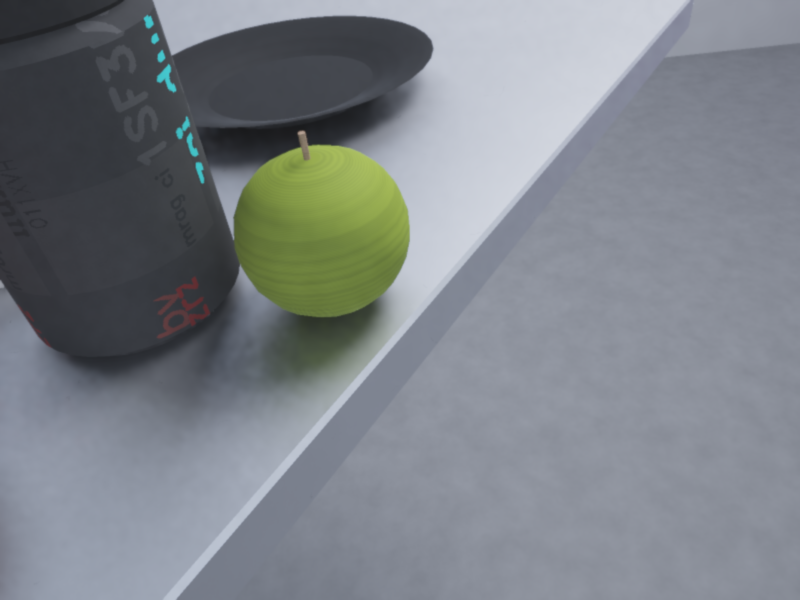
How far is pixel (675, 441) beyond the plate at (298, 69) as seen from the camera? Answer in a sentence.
The depth offset of pixel (675, 441) relative to the plate at (298, 69) is 30.9 in.
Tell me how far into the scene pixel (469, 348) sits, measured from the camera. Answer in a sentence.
Relative to the camera, pixel (469, 348) sits at a depth of 59.8 in.
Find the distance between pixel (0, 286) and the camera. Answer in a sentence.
Along the camera's viewing axis, pixel (0, 286) is 11.5 in out.
